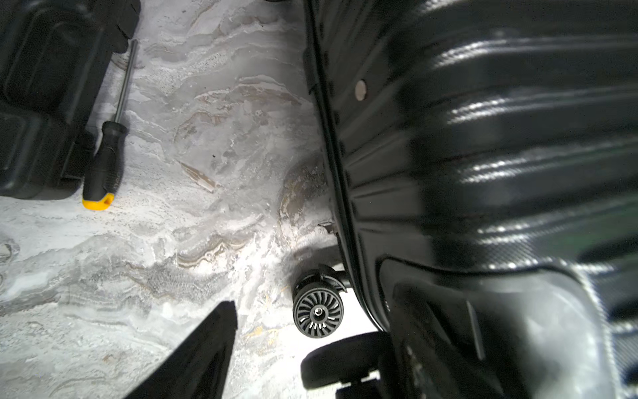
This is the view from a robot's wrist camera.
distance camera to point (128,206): 246 mm
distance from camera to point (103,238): 238 mm
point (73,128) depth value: 211 mm
